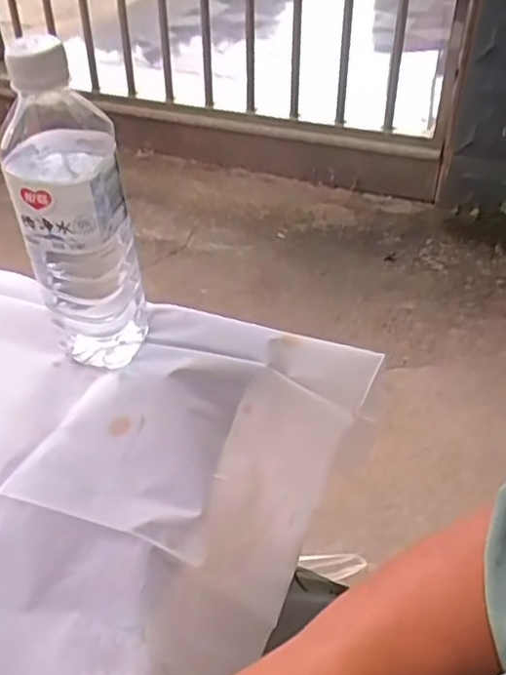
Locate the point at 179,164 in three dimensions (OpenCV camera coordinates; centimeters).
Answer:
(-20.3, -47.7, 195.1)

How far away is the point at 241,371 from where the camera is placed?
1.556 ft

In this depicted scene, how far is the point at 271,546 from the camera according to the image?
0.398m

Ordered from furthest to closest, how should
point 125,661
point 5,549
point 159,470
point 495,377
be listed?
point 495,377, point 159,470, point 5,549, point 125,661

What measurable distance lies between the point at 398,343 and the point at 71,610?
1068 mm

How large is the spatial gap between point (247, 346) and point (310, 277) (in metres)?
1.022

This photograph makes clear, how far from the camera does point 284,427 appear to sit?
1.516 ft

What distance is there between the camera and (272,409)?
1.533 feet

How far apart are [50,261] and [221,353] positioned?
130 mm

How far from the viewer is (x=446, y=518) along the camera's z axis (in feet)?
3.342

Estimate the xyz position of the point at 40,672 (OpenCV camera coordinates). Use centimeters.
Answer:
(-10.2, 16.0, 32.1)

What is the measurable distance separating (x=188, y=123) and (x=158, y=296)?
2.015ft

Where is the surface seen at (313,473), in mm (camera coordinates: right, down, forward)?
(39, 88, 447)

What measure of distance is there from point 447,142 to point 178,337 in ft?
4.000

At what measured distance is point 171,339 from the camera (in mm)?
508

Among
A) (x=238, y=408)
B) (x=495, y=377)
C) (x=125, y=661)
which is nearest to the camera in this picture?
(x=125, y=661)

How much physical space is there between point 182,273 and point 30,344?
1025 mm

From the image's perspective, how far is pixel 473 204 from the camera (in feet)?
5.276

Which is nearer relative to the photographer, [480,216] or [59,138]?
[59,138]

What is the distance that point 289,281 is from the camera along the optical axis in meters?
1.486

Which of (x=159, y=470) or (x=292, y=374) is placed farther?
(x=292, y=374)

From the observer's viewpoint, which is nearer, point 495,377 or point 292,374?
point 292,374

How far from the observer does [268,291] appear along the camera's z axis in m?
1.468
